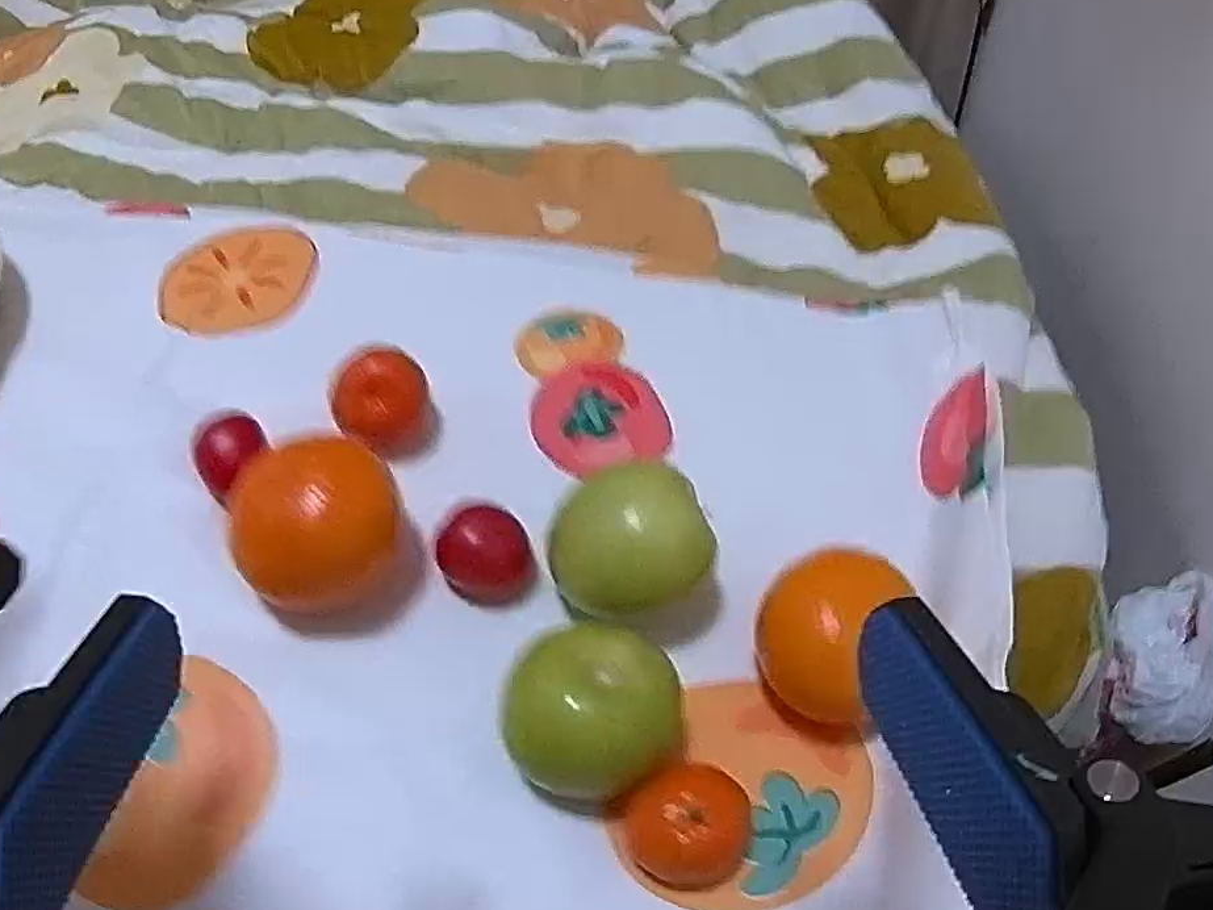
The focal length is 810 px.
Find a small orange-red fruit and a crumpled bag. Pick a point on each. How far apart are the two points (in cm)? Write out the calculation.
Small orange-red fruit: pixel (383, 395), depth ~ 30.1 cm
Crumpled bag: pixel (1168, 655), depth ~ 48.8 cm
Offset in the image plane ~ 65.7 cm
Depth offset = 48.8 - 30.1 = 18.7 cm
Distance = sqrt(offset in the image plane**2 + depth offset**2) = sqrt(65.7**2 + 18.7**2) = 68.3 cm
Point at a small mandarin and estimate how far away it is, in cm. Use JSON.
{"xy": [689, 822], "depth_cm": 19.4}
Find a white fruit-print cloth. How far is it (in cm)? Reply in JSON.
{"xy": [380, 859], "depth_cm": 21.1}
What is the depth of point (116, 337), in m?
0.360
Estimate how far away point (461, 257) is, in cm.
40.1
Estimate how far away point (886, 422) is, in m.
0.325
